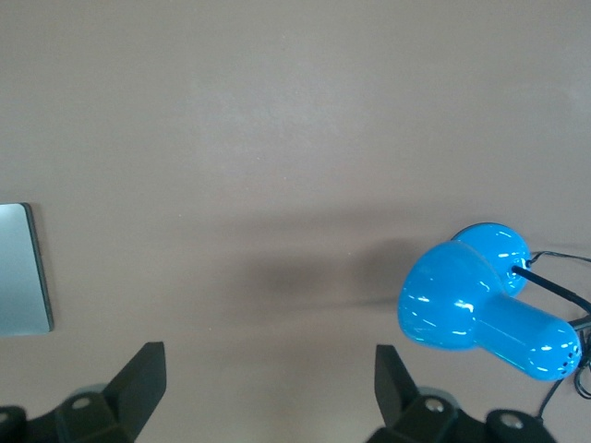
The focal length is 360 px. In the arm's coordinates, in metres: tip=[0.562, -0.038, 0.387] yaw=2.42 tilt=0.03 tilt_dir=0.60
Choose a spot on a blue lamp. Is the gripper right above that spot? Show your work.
Blue lamp: pixel (458, 304)
Going straight down, the gripper lands at: (290, 224)
Gap right in the picture ≈ 0.154 m
Gap up in the picture ≈ -0.037 m
Picture right, in the arm's axes = (cos(yaw), sin(yaw)) = (cos(2.42), sin(2.42)) = (-0.751, 0.661)
Picture up, in the arm's axes = (-sin(yaw), cos(yaw)) = (-0.661, -0.751)
Move = gap right · picture right + gap up · picture up = 0.154 · (-0.751, 0.661) + (-0.037) · (-0.661, -0.751) = (-0.091, 0.130) m
New position = tip + move = (0.562, -0.038) + (-0.091, 0.130) = (0.471, 0.092) m
Distance to move = √((-0.091)² + 0.130²) = 0.159 m
Lined up (within 0.02 m)? 0.159 ≥ 0.02, so no
